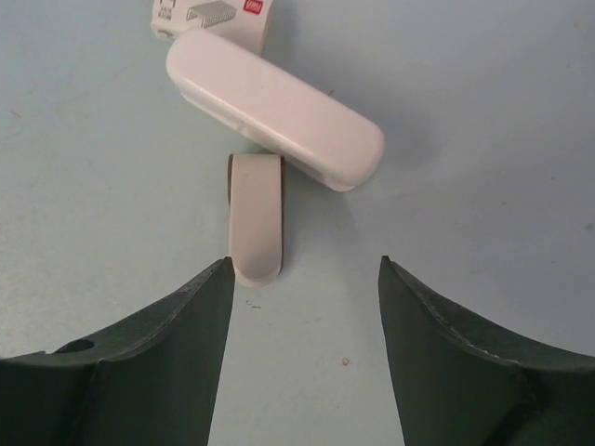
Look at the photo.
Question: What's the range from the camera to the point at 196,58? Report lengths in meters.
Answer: 0.173 m from the camera.

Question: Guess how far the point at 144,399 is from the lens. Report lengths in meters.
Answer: The depth is 0.070 m.

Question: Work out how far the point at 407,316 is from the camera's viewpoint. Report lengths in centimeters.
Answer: 10.5 cm, roughly.

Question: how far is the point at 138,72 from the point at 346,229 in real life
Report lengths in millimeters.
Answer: Roughly 136 mm in a straight line.

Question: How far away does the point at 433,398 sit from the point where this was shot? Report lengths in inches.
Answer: It's roughly 3.3 in from the lens.

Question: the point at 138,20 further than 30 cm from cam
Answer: No.

